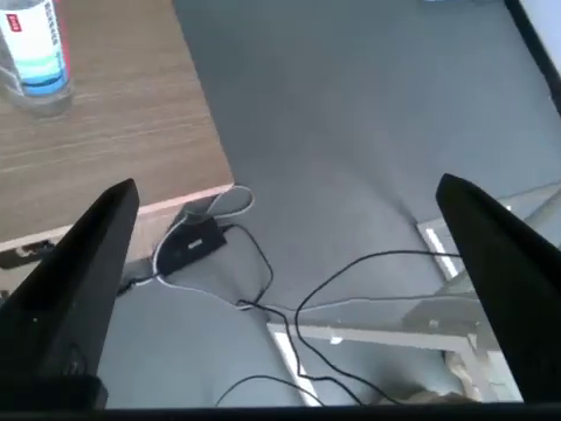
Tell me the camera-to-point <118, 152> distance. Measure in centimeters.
38.8 centimetres

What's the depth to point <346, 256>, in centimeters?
131.5 centimetres

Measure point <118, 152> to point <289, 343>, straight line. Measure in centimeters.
86.4 centimetres

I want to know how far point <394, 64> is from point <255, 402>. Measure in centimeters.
140.1 centimetres

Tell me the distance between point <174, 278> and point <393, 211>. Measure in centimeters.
85.0 centimetres

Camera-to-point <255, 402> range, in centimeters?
105.0 centimetres

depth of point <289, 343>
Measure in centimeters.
110.4 centimetres

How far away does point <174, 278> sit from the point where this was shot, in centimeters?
101.3 centimetres

